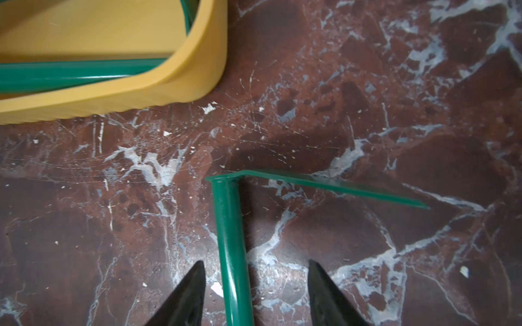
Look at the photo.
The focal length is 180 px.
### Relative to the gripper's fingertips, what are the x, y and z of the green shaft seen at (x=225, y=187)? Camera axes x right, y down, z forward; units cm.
(-2.4, -3.3, 5.3)

